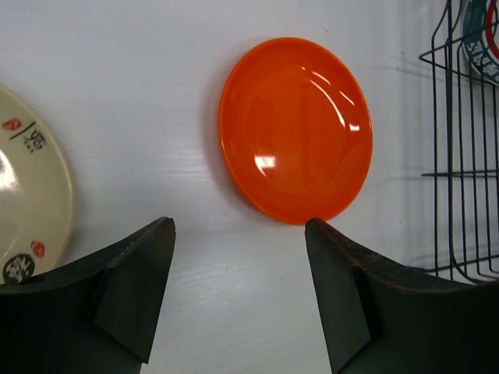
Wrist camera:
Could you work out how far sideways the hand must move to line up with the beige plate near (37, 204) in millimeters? 114 mm left
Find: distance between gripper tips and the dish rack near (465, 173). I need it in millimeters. 346 mm
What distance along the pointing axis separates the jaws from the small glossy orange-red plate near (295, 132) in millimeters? 117 mm
